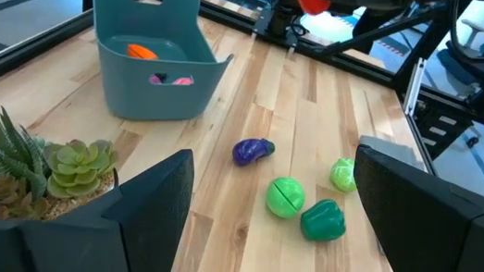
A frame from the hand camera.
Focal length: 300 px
Prompt: Which horizontal and vertical shift centers the end effector on the round lime-green toy at column 285, row 193? (in centimetres) Format: JSON Use signs: + is right and up.
Response: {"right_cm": 4.0, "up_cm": -17.2}

Prompt: If the end effector travels 57 cm straight along where it's pointed, does it stop short of the purple eggplant toy at column 253, row 148? Format: JSON
Response: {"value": false}

Prompt: Horizontally speaking, is the dark green toy pepper at column 322, row 217 right of the tool tip? Format: JSON
Response: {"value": true}

Prompt: How far ahead along the tool axis is the dark green toy pepper at column 322, row 217 from the TCP? (in centimetres) Format: JSON
Response: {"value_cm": 20.5}

Prompt: need the TCP aimed at the dark green toy pepper at column 322, row 217, camera frame up or down? Format: JSON
Response: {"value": "down"}

Prompt: How far ahead of the fingertips is the round lime-green toy at column 285, row 193, measured along the gripper's pointing direction? (in centimetres) Format: JSON
Response: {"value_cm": 21.8}

